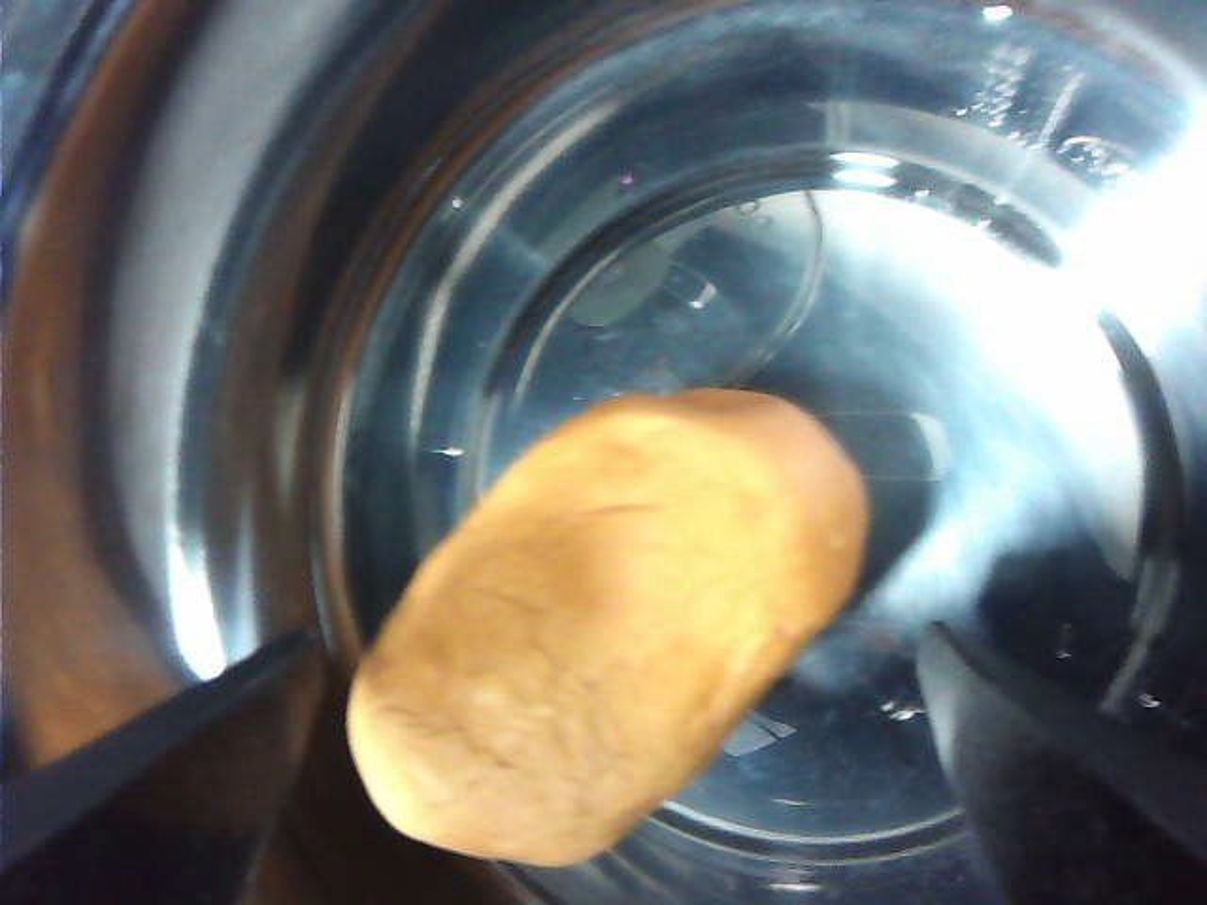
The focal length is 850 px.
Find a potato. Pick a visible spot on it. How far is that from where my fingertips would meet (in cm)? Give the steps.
Where the fingertips would meet: at (625, 653), depth ≈ 12.3 cm
Potato: at (604, 625), depth ≈ 10.8 cm
Ahead = object depth - fingertip depth = 10.8 - 12.3 = -1.5 cm
Right of the fingertips ≈ -0.3 cm
Down from the fingertips ≈ -0.7 cm
Straight-line distance = √(ahead² + right² + down²) = √((-1.5)² + (-0.3)² + (-0.7)²) = 1.7 cm
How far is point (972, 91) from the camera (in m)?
0.13
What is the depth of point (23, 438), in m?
0.13
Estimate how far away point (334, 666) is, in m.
0.17
